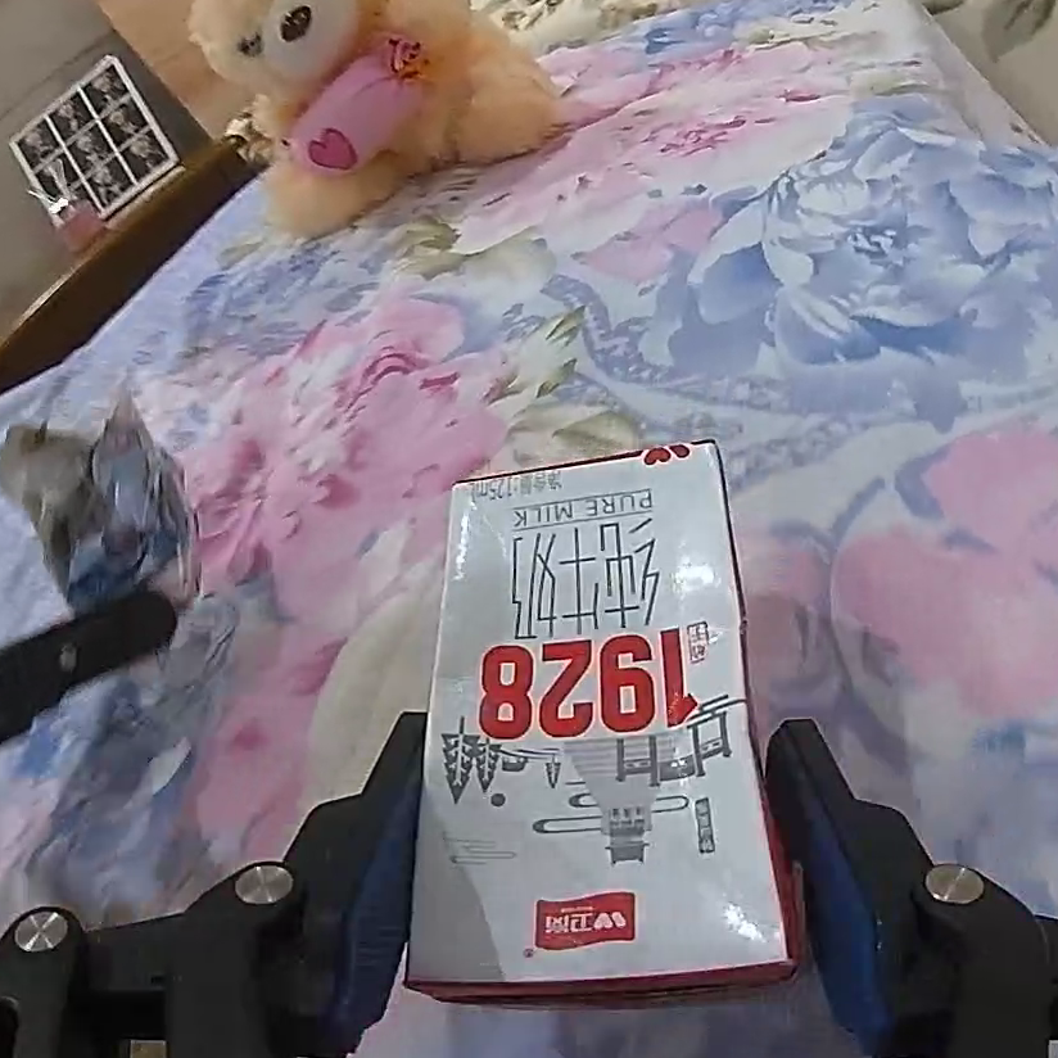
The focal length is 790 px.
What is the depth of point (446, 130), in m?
0.366
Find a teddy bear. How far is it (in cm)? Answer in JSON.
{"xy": [366, 57], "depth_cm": 32.5}
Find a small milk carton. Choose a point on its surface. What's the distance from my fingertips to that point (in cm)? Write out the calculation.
Where the fingertips would meet: at (608, 748), depth ≈ 12.9 cm
Small milk carton: at (595, 822), depth ≈ 9.5 cm
Forward = object depth − fingertip depth = 9.5 − 12.9 = -3.4 cm
Right of the fingertips ≈ -0.2 cm
Down from the fingertips ≈ 0.0 cm
Distance = √(forward² + right² + down²) = √((-3.4)² + (-0.2)² + 0.0²) = 3.4 cm
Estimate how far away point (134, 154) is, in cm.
102.2
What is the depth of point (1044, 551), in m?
0.137
